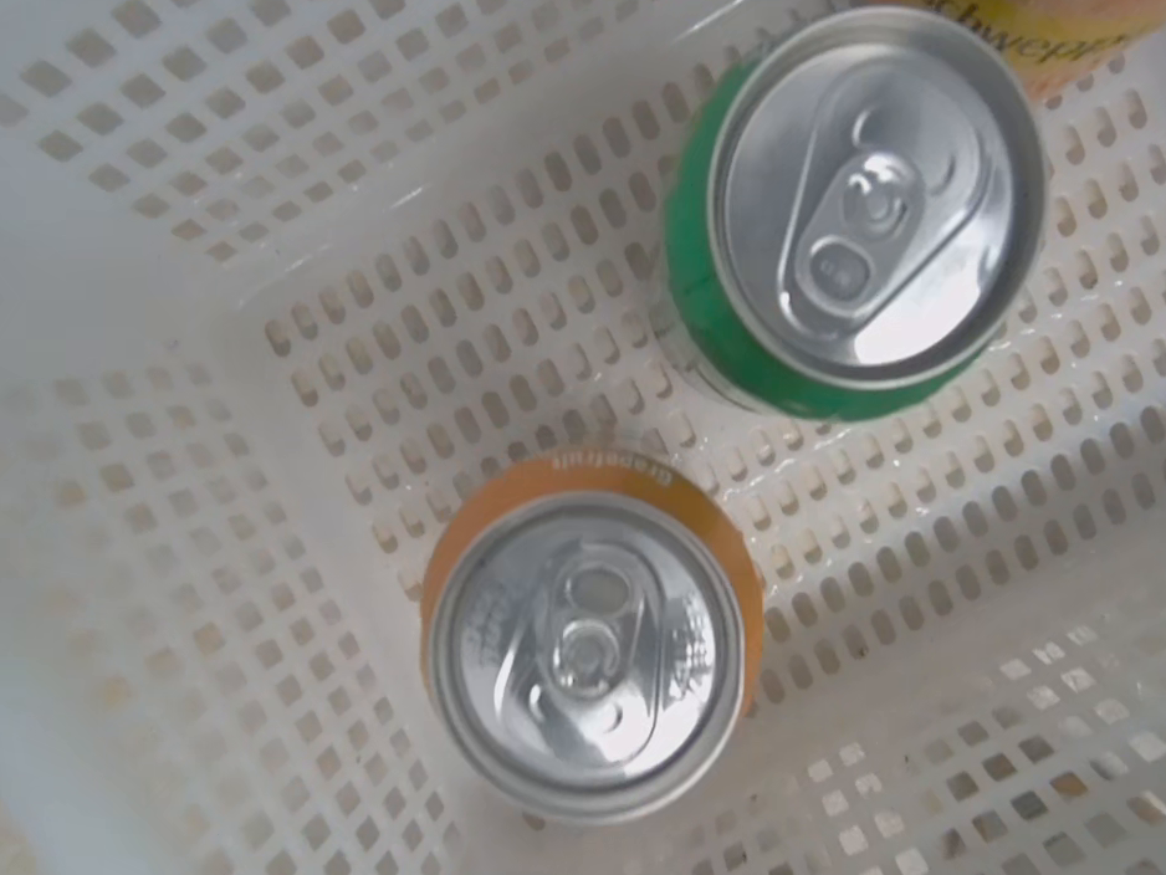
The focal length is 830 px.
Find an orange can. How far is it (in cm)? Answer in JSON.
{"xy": [596, 590], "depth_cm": 14.1}
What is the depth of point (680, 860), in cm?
25.1
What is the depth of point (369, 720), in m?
0.237
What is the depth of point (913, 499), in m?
0.251
